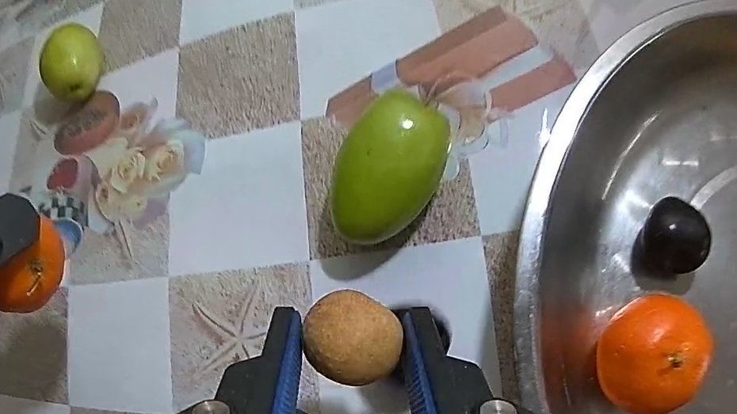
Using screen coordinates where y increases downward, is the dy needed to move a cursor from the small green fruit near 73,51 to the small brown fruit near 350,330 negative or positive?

Positive.

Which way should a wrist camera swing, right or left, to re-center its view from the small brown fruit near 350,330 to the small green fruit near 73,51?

Left.

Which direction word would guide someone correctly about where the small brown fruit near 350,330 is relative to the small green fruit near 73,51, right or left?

Right.

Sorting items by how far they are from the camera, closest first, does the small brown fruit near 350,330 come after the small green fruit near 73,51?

No.

